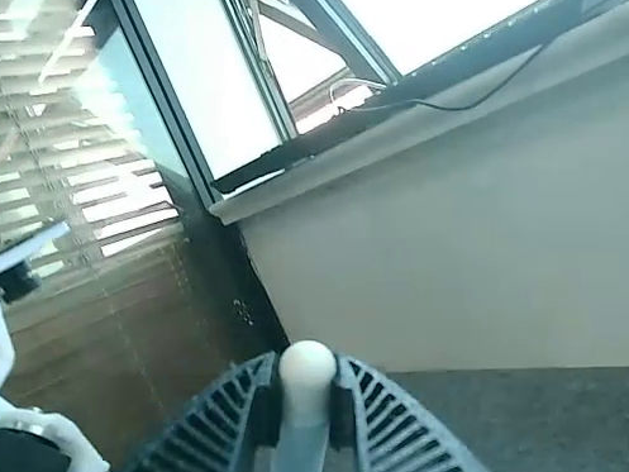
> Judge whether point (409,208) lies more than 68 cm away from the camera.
No.
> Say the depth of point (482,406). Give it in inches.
About 19.3 in.
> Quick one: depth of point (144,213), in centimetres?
About 67.8 cm.
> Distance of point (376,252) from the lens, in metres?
About 0.577 m.
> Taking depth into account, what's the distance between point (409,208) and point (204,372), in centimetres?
About 33.2 cm.
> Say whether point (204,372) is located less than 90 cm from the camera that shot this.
Yes.
